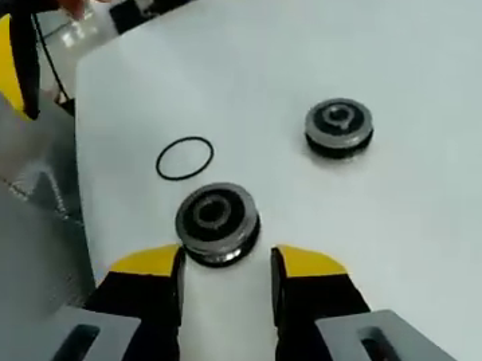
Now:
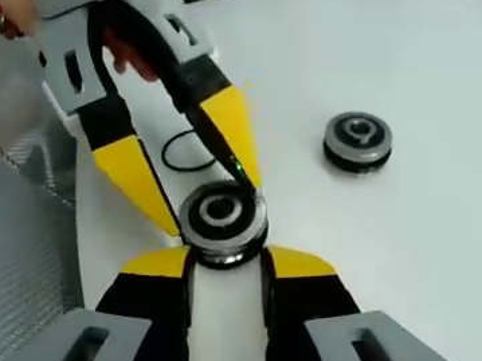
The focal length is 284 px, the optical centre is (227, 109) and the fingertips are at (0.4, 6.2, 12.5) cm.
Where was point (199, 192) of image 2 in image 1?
[192, 197]
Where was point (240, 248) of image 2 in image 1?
[233, 247]
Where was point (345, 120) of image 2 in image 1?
[324, 108]
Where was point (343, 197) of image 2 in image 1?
[328, 185]
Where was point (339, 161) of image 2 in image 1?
[321, 150]
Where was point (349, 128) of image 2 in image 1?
[328, 116]
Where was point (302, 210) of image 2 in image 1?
[291, 202]
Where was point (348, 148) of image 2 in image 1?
[329, 136]
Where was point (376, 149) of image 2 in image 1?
[357, 133]
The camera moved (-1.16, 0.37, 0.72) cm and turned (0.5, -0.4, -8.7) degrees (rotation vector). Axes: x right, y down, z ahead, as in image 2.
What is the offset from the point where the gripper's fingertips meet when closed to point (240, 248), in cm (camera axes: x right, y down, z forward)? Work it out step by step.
In image 1: (233, 247)
Lens distortion: too large to triangulate
Depth ≈ 10.9 cm
Right of the camera ≈ 0.5 cm
Down from the camera ≈ 5.9 cm
Offset = (right, down, depth) - fingertips = (0.5, 5.9, 10.9) - (0.4, 6.2, 12.5) = (0.1, -0.3, -1.6) cm
Between the fingers? yes
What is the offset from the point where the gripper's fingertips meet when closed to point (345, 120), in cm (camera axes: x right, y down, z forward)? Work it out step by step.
In image 1: (324, 108)
Lens distortion: too large to triangulate
Depth ≈ 16.2 cm
Right of the camera ≈ 7.2 cm
Down from the camera ≈ 0.7 cm
Offset = (right, down, depth) - fingertips = (7.2, 0.7, 16.2) - (0.4, 6.2, 12.5) = (6.8, -5.5, 3.7) cm
Between the fingers? no
